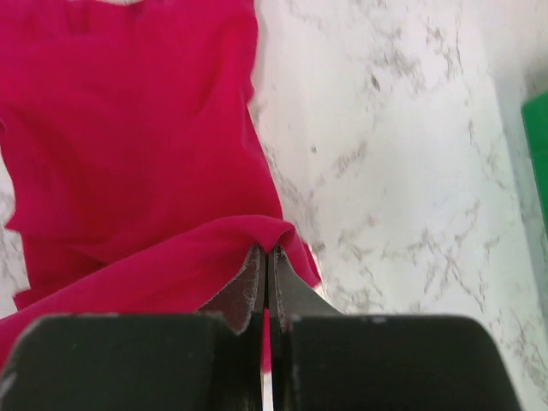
What's the camera's distance to the point at [327, 222]? In cm, please. Round it. Format: JSON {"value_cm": 28}
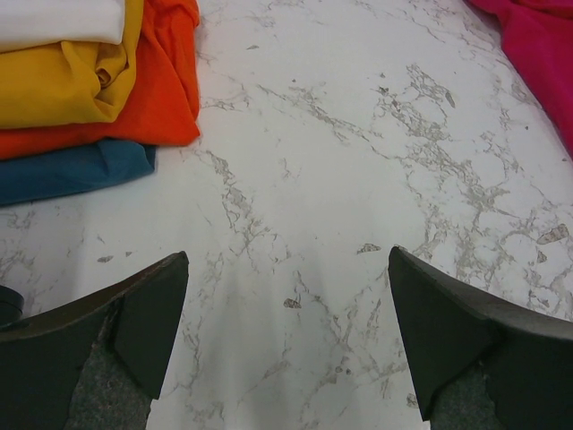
What's the camera's distance to the point at [386, 94]? In cm, please. Round it. Format: JSON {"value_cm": 30}
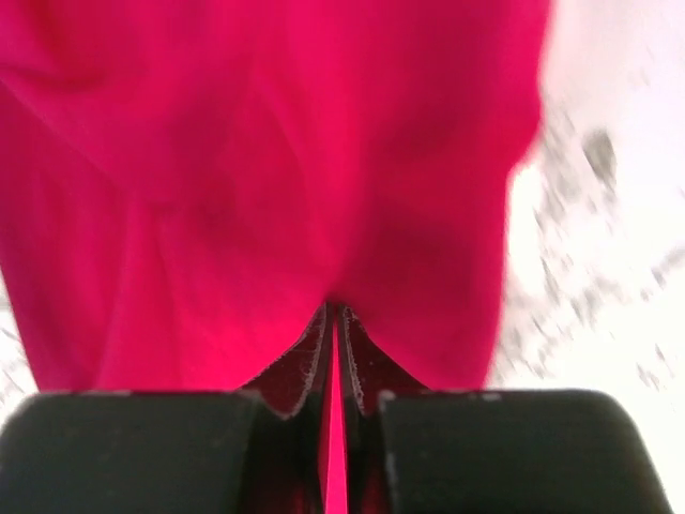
What's the camera's distance to the point at [656, 157]? In cm, please. Round it. Format: JSON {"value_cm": 11}
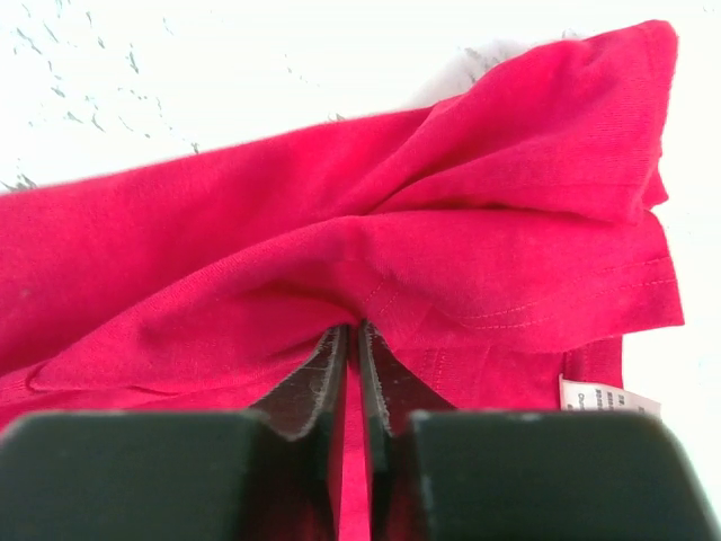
What's the camera's distance to the point at [558, 165]? In cm, please. Round it. Format: JSON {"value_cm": 13}
